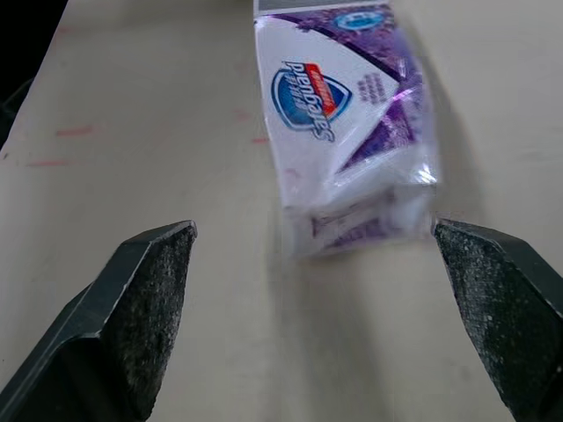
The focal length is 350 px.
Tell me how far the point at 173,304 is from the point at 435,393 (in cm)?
8.1

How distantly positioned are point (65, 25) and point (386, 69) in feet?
0.71

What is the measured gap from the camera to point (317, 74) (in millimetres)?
130

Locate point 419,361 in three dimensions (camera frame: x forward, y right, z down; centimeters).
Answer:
(10.7, 4.3, 4.7)

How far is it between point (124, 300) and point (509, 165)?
0.511ft

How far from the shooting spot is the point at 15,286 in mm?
134

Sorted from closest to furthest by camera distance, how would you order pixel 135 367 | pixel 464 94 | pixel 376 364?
pixel 135 367, pixel 376 364, pixel 464 94

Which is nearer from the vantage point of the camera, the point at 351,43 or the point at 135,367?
the point at 135,367

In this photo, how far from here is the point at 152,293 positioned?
0.07 m

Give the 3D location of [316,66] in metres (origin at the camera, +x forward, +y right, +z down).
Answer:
(0.132, 0.013, -0.056)

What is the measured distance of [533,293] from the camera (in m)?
0.06

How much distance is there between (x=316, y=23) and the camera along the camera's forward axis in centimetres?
14.3

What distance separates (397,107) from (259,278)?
0.08 metres

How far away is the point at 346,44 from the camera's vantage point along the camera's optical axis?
0.451 feet

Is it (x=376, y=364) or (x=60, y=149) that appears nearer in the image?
(x=376, y=364)

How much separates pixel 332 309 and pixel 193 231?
0.06 meters

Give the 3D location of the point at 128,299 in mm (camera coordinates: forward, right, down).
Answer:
(63, -28, 16)

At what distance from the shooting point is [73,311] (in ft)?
0.19

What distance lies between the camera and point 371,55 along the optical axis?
0.440ft

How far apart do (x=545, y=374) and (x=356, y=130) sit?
3.31 inches

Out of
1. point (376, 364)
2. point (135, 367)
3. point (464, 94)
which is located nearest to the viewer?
point (135, 367)

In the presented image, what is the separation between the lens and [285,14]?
5.75 inches

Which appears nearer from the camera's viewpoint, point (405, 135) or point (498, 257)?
point (498, 257)
